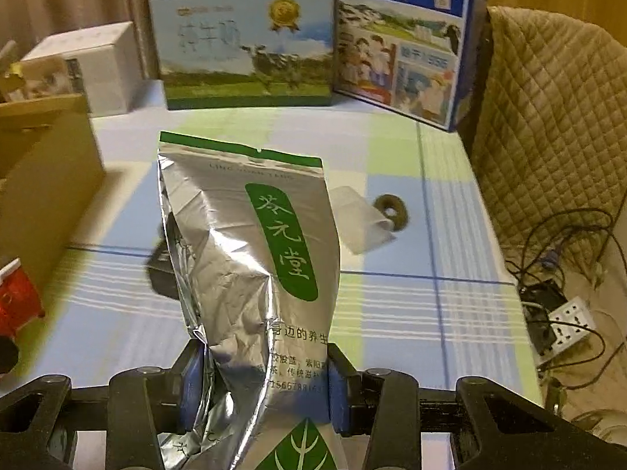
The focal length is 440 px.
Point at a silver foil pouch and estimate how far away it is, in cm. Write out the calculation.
Position in the image: (249, 225)
Edges: (183, 308), (336, 293)
Size in the image = √((336 − 183)² + (308 − 293)²) = 154 px
True size ≈ 5.0 cm
Depth = focal length × true size / size in the image = 440 × 5.0 / 154 = 14.3 cm
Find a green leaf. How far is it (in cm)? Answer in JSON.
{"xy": [300, 451], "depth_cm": 11.2}
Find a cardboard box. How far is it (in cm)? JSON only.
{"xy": [242, 38], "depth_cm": 60.8}
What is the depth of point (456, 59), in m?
0.537
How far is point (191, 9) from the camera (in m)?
0.575
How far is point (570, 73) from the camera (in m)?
0.585
